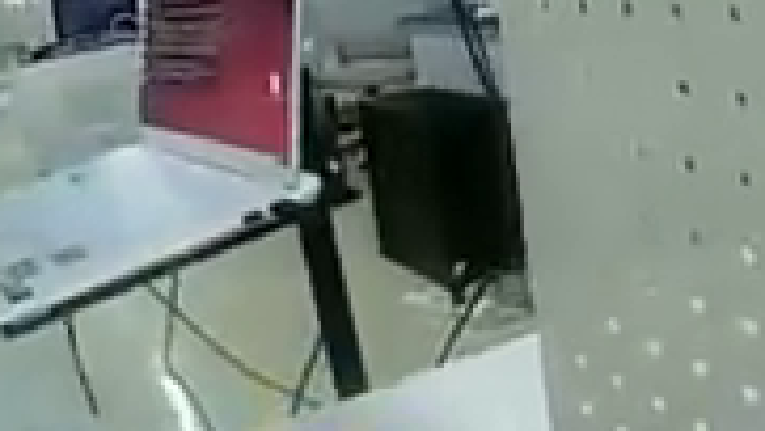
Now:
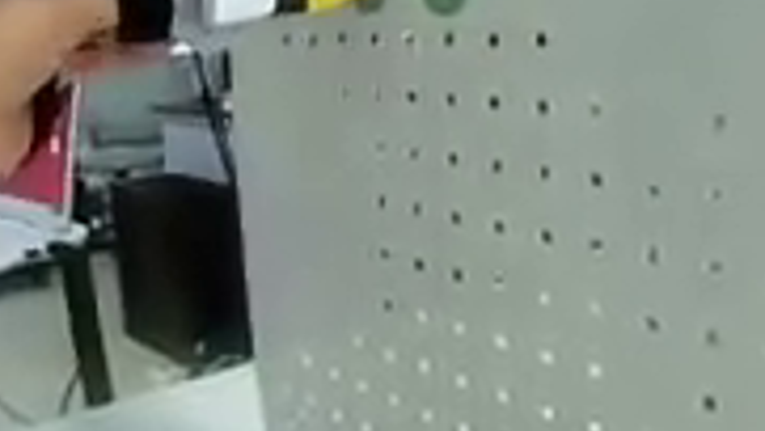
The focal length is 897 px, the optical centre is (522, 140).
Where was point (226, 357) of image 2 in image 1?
[487, 277]
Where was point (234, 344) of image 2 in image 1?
[495, 264]
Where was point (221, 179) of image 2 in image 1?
[483, 95]
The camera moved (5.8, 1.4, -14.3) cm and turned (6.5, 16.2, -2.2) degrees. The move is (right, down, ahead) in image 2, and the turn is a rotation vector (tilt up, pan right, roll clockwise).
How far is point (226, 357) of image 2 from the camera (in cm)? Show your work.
Same point in image 1: (487, 277)
Lens distortion: too large to triangulate
Estimated depth ≈ 253.7 cm
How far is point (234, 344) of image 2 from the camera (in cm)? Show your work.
Same point in image 1: (495, 264)
Lens distortion: too large to triangulate
Estimated depth ≈ 255.8 cm
